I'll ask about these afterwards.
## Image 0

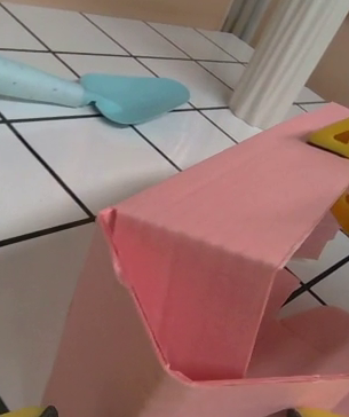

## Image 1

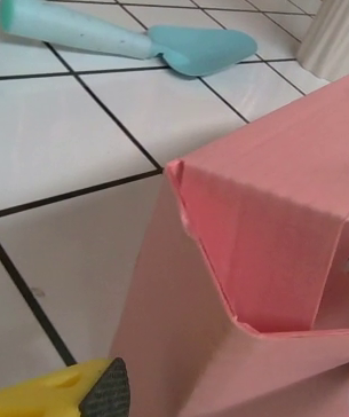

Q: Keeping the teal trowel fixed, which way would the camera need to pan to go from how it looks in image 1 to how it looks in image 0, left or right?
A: right
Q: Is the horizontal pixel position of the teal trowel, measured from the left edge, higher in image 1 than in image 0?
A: yes
